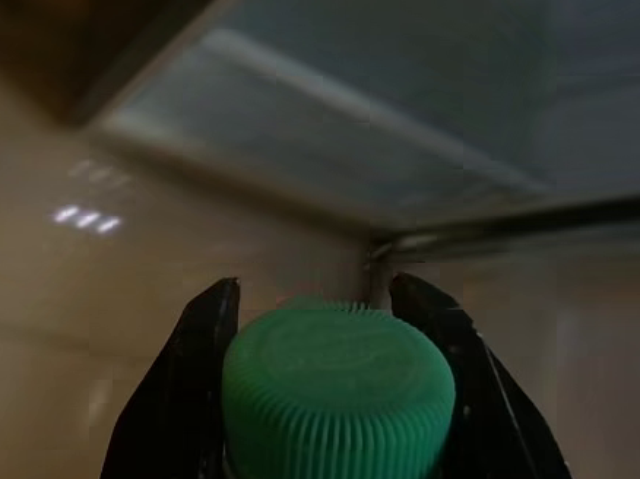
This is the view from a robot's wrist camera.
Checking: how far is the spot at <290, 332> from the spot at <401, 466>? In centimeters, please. 2.1cm
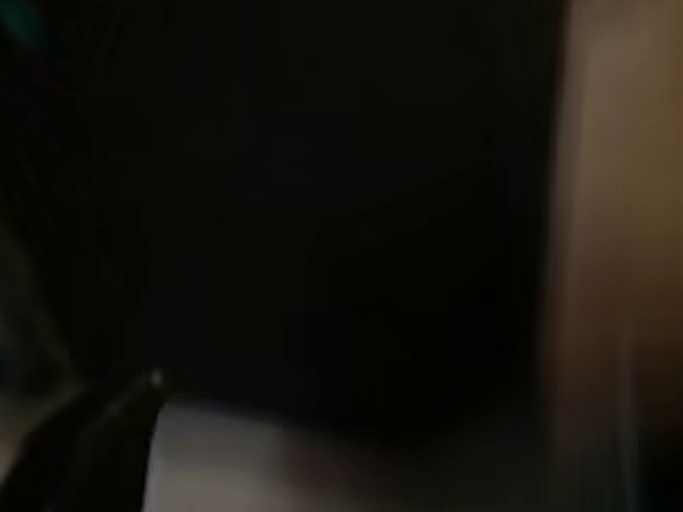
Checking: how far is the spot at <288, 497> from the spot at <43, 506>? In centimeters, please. 83.4cm
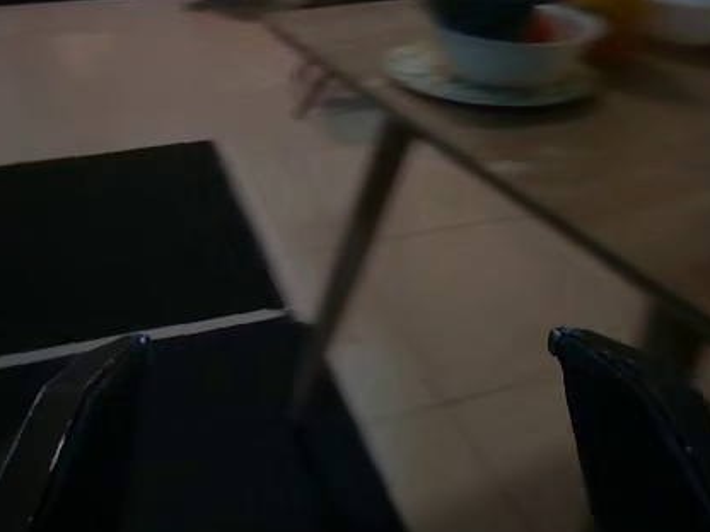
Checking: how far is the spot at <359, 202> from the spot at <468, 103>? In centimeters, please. 31.4cm
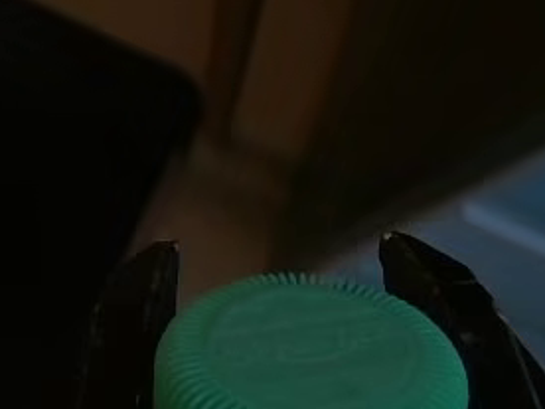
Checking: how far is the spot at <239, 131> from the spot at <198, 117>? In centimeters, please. 4.4cm
